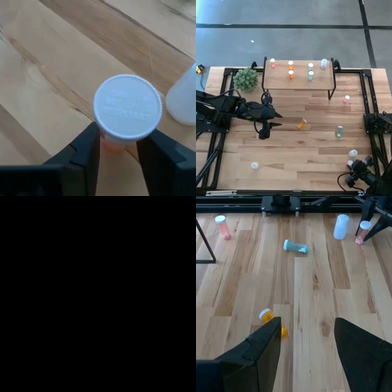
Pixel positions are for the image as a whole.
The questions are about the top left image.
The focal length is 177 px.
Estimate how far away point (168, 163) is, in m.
0.06
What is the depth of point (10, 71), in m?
0.14
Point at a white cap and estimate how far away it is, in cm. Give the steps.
Pixel: (128, 106)
Edge pixels: (94, 118), (161, 101)
Apparent size = sqrt((161 - 94)^2 + (118 - 101)^2) = 69 px
True size ≈ 2.7 cm
Distance from the camera = focal length * true size / apparent size = 177 * 2.7 / 69 = 6.9 cm
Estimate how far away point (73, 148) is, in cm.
7.1
